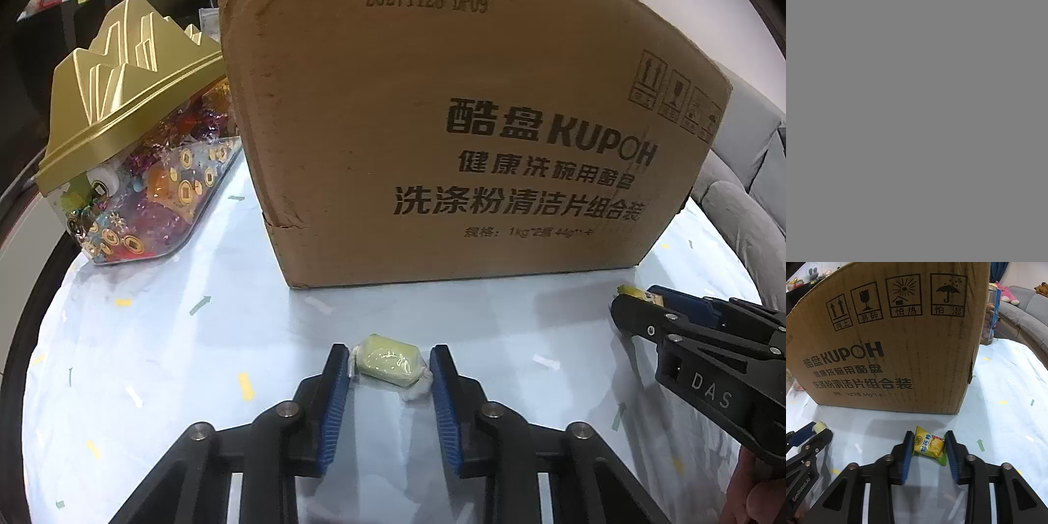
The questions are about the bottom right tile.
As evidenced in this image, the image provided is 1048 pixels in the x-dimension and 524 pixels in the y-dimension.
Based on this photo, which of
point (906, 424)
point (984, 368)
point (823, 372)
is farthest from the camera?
point (984, 368)

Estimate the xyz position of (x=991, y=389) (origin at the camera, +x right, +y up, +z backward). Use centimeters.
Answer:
(10.6, 0.7, -15.5)

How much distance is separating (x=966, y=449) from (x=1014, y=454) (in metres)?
0.075

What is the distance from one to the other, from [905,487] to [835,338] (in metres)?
0.139

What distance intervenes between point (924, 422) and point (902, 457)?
6.1 centimetres

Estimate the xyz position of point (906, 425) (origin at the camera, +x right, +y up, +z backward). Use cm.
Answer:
(-1.2, -3.6, -13.6)

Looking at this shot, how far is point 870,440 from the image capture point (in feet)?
0.420

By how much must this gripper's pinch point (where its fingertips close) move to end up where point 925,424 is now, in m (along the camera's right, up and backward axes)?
(-0.005, 0.009, -0.008)

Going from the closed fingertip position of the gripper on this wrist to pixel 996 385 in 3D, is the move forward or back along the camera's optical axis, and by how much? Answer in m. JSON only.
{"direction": "forward", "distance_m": 0.033}

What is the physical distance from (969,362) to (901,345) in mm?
46

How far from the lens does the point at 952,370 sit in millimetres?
86

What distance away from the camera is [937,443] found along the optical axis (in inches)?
4.17

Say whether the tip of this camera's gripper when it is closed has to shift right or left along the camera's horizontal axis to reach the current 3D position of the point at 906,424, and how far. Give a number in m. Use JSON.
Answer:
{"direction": "left", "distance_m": 0.025}

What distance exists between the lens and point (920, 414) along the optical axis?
0.142 m

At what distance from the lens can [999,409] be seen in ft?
0.439

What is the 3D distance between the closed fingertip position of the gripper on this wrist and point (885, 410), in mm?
61

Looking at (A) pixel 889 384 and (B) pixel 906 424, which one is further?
(B) pixel 906 424

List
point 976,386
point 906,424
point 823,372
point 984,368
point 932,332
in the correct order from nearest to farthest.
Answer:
1. point 932,332
2. point 823,372
3. point 906,424
4. point 976,386
5. point 984,368

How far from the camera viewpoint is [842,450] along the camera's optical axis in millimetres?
122

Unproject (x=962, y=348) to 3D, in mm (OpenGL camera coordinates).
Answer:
(28, 28, -70)

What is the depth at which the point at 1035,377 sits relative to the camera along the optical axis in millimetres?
160

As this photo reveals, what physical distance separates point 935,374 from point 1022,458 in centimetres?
13.6

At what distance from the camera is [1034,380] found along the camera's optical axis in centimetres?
15.6

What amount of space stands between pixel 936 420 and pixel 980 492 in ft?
0.316

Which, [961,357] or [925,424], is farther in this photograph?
[925,424]

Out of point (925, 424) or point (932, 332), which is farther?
point (925, 424)

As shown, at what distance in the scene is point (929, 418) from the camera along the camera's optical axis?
138 mm
